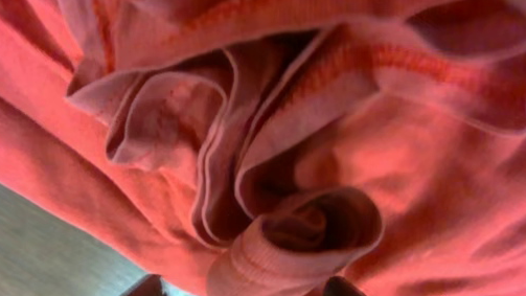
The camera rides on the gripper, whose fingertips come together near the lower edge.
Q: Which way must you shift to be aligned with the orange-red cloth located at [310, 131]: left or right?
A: Right, as far as I can tell.
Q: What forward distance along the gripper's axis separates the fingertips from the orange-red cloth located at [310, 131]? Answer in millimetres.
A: 12 mm along the approach axis.
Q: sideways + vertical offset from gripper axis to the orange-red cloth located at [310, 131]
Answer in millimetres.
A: Move the gripper 17 mm to the right and 44 mm up.
